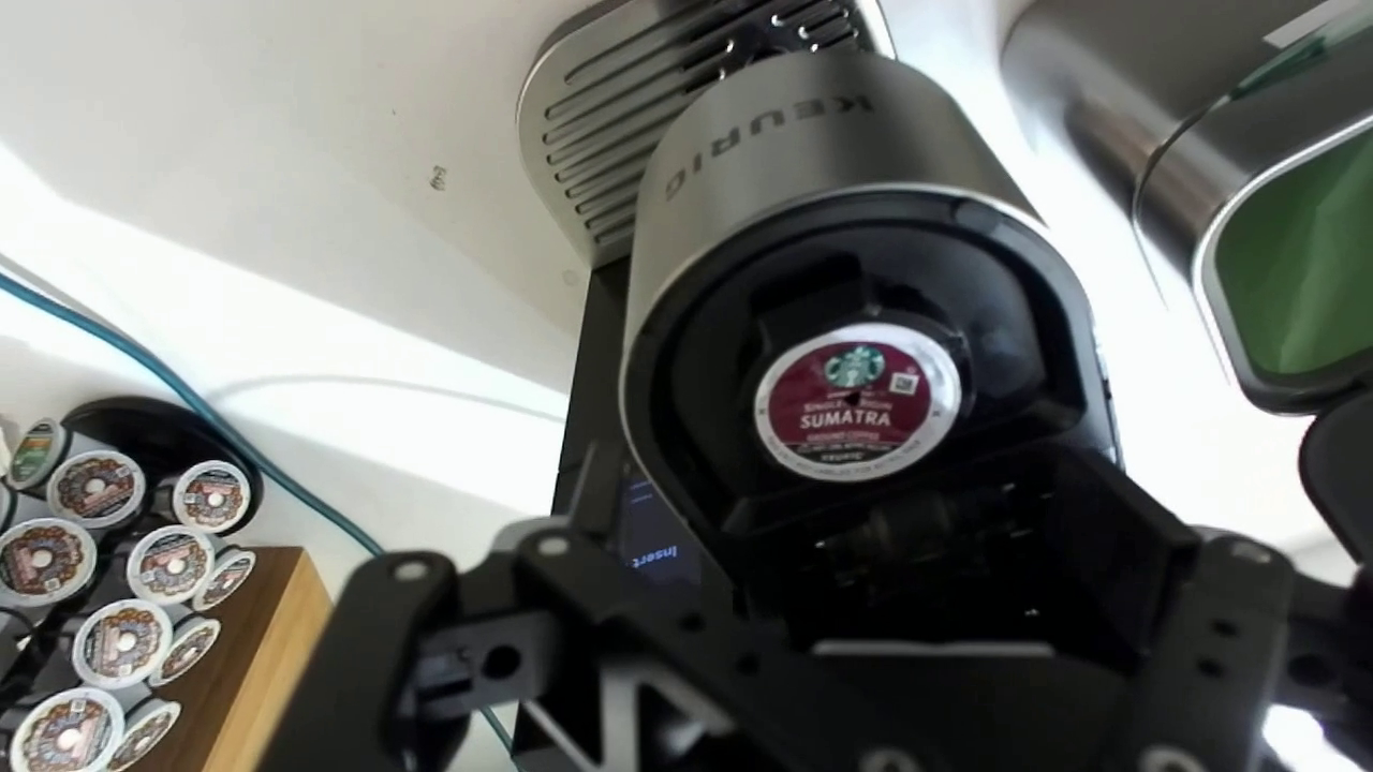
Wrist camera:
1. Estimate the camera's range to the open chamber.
0.194 m
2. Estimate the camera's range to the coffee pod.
0.200 m
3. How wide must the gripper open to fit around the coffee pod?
0.051 m
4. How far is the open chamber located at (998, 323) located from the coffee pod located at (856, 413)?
0.041 m
